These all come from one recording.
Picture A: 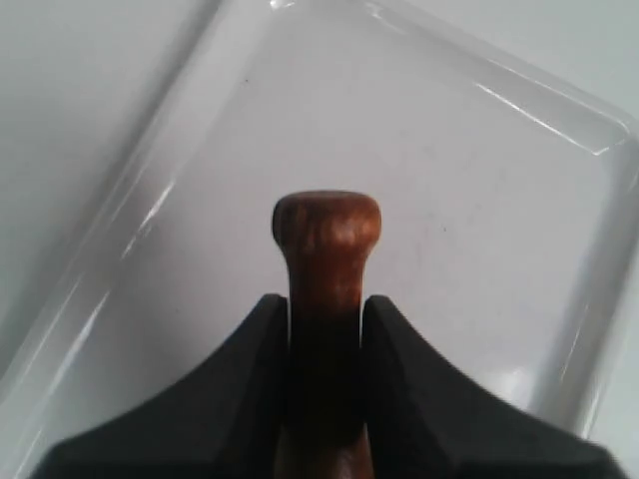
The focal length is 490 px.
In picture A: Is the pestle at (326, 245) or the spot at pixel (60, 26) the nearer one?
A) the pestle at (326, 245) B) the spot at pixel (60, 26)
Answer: A
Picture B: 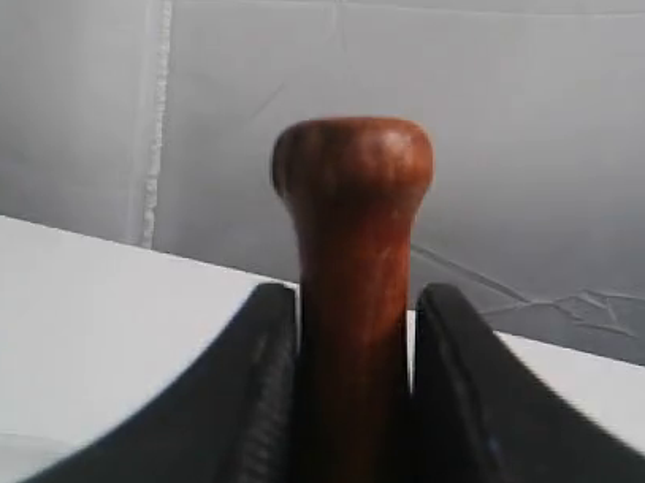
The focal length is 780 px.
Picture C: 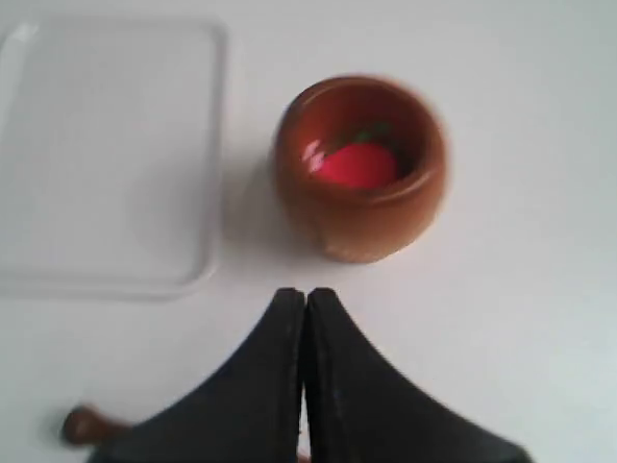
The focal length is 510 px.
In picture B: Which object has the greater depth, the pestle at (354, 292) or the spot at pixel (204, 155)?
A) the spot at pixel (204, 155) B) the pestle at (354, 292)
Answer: A
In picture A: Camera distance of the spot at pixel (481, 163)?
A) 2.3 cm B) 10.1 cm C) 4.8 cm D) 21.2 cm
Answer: D
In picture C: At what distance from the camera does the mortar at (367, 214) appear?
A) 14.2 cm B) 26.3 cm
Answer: B
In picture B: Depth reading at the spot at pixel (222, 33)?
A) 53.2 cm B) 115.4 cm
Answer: A
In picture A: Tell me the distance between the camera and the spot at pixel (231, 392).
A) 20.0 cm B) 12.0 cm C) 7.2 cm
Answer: C
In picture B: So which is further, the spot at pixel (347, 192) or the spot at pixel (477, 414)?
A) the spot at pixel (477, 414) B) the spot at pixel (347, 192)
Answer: B
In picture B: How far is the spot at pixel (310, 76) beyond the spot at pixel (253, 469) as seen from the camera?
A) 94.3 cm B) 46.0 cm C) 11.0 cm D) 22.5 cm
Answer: B
